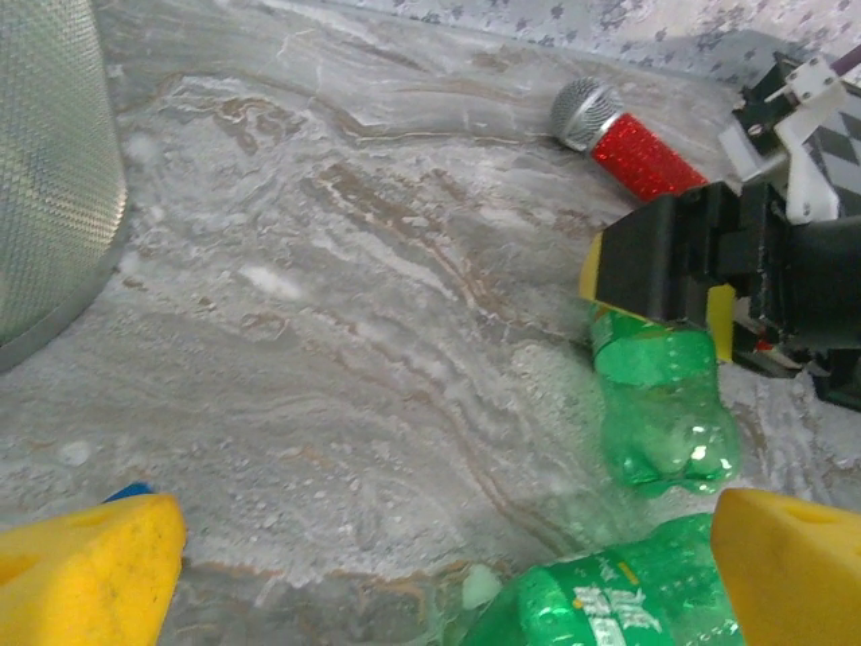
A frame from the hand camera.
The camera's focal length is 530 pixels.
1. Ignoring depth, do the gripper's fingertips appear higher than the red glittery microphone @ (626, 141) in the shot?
No.
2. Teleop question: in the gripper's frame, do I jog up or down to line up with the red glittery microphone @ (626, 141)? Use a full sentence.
In the gripper's own frame, the vertical direction toward the red glittery microphone @ (626, 141) is up.
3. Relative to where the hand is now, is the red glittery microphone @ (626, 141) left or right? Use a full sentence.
Measured against the claw, the red glittery microphone @ (626, 141) lies right.
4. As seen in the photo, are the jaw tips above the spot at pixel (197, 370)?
No.
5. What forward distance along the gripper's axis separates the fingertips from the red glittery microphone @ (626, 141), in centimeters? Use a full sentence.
In the gripper's forward direction, the gap from the tips to the red glittery microphone @ (626, 141) measures 31.6 cm.
